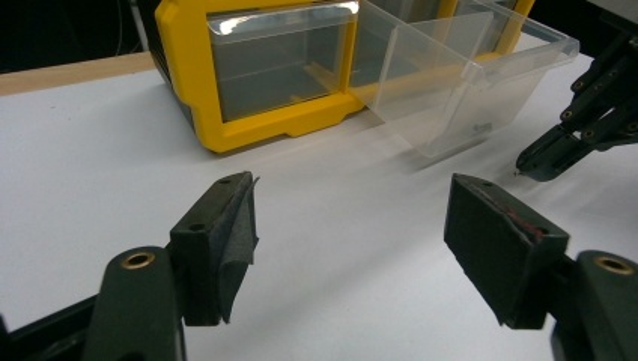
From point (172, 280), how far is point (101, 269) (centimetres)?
16.3 centimetres

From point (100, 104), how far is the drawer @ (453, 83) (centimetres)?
30.8 centimetres

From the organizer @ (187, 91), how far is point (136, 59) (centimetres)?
22.9 centimetres

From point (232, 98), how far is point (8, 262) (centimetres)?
16.7 centimetres

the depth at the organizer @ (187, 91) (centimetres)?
21.1 centimetres

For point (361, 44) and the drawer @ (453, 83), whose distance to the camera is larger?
point (361, 44)

